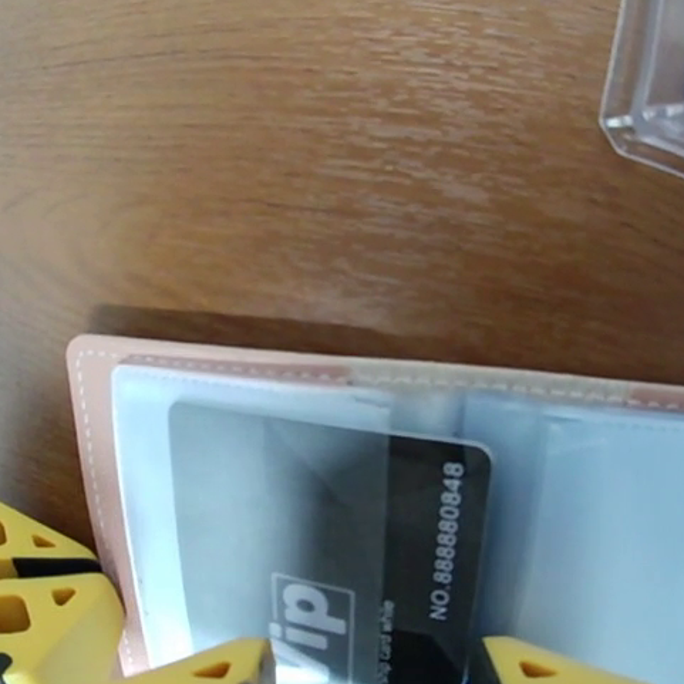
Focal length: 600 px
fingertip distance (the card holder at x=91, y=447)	7.3 cm
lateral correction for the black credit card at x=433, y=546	0.4 cm right
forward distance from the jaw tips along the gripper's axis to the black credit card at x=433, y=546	0.9 cm
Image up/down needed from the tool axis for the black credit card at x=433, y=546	up
